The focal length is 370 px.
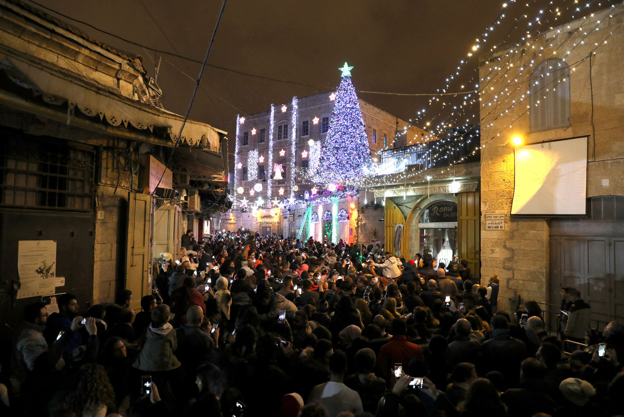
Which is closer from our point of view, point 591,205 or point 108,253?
point 108,253

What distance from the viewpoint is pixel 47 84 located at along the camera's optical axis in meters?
5.19

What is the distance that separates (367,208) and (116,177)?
15.1 metres

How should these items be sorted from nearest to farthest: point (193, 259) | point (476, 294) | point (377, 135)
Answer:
point (476, 294) → point (193, 259) → point (377, 135)

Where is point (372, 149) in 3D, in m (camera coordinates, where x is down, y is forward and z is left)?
(-6.00, 38.34, -6.19)

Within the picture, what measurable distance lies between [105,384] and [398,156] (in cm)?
1696

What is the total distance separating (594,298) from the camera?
8.96 metres

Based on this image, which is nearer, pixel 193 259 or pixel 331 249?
pixel 193 259

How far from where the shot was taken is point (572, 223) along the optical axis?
30.9 ft

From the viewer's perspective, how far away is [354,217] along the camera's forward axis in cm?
2288

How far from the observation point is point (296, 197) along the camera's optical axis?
39219mm

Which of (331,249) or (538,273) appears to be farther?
(331,249)

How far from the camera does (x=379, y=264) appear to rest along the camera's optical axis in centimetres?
1149

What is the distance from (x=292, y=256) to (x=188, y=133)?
28.0 ft

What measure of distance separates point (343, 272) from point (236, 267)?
10.4ft

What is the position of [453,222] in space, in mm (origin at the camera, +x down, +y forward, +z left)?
(589, 16203, -6107)

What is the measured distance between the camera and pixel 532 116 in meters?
10.1

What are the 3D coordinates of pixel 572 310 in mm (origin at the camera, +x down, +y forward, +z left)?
(1828, 6688, -4655)

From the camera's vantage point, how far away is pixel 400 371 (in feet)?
11.8

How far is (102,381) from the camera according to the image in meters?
3.02

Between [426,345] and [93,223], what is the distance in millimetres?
6472

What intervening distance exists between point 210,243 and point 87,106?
15285mm

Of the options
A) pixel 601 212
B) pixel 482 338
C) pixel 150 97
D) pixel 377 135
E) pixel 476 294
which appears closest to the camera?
pixel 482 338
